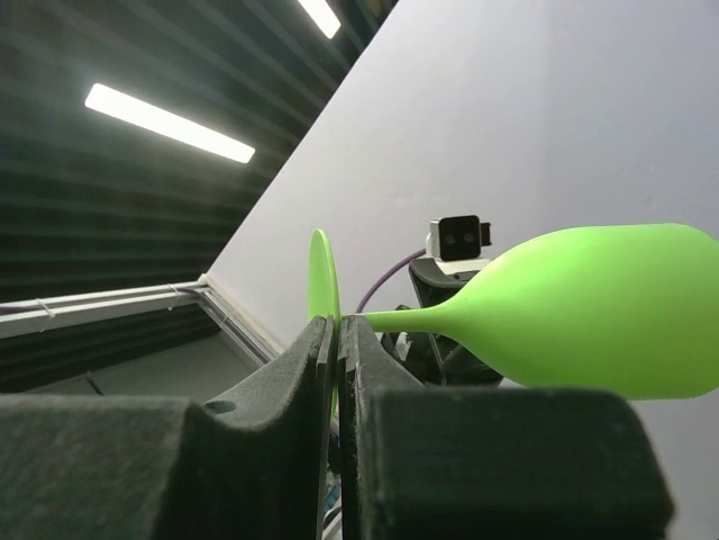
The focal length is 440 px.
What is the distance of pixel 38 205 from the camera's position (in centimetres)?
193.9

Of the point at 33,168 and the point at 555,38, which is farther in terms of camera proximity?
the point at 33,168

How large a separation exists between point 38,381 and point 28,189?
1.810m

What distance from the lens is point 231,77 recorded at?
7.421 ft

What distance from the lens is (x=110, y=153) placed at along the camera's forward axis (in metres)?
2.035

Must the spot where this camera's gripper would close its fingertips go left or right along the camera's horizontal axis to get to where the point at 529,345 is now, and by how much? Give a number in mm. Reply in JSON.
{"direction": "right", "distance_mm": 72}

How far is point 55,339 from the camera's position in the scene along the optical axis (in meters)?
2.883

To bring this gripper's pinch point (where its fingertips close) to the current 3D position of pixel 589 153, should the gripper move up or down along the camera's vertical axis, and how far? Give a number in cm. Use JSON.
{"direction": "up", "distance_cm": 20.1}

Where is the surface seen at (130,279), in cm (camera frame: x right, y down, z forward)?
(-149.8, 3.5, 286.8)

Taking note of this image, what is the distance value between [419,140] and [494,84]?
0.146 meters

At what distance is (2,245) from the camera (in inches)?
76.77

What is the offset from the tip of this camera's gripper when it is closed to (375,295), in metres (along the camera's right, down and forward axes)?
(0.036, 0.021, 0.653)

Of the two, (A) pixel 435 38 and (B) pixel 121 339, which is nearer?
(A) pixel 435 38

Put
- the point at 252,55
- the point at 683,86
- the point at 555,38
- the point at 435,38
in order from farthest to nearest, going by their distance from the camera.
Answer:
the point at 252,55 > the point at 435,38 > the point at 555,38 > the point at 683,86

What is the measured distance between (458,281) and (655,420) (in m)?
0.306

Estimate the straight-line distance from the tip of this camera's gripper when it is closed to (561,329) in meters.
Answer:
0.082

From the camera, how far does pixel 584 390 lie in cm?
3.4

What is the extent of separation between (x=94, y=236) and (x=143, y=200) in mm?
313

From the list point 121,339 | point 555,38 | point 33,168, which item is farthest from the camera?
point 121,339

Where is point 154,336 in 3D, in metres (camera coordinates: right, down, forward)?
(-1.776, 0.540, 3.793)

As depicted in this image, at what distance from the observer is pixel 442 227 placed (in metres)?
0.412

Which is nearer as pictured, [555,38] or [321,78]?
[555,38]

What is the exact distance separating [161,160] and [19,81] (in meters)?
0.799

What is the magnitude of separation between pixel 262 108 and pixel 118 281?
55.46 inches

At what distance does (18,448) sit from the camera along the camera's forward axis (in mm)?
30

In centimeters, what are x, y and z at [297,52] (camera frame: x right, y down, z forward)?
(-36.1, -126.7, 251.2)

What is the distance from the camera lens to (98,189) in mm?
2130
